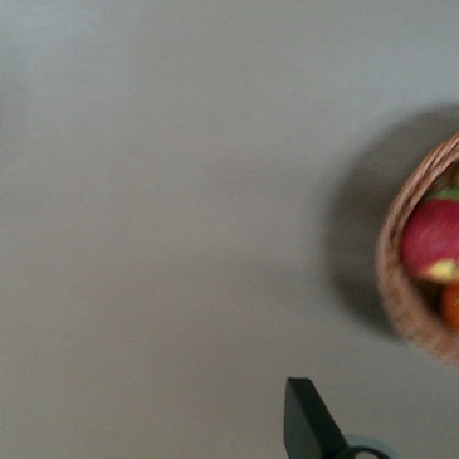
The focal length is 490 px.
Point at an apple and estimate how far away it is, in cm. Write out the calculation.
Pixel: (449, 243)
Opposite edges: (442, 283), (458, 199)
Size in the image = sqrt((458 - 442)^2 + (283 - 199)^2) = 86 px
True size: about 7.5 cm
Distance = focal length * true size / size in the image = 490 * 7.5 / 86 = 42.7 cm
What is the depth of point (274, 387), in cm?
53.1
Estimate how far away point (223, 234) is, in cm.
49.0
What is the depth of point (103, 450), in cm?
55.4
